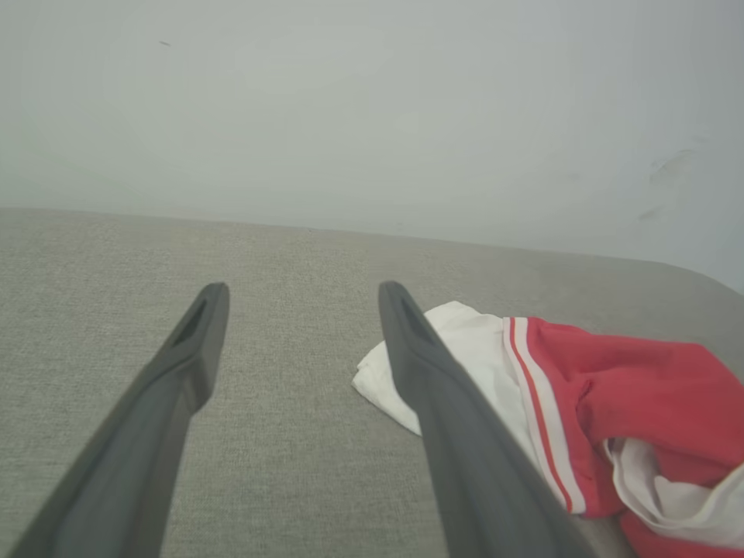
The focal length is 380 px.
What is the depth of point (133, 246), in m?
0.353
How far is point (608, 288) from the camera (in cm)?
41.8
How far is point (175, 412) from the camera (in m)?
0.069
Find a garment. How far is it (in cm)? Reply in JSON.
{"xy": [641, 428], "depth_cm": 17.4}
